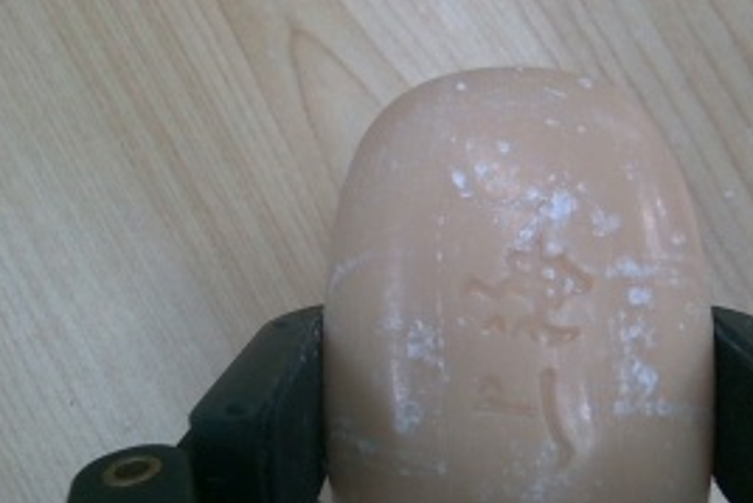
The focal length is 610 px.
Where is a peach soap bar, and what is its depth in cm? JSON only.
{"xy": [518, 347], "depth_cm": 7.7}
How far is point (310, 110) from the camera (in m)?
0.134
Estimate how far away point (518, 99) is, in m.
0.084
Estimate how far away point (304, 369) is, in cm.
8.1
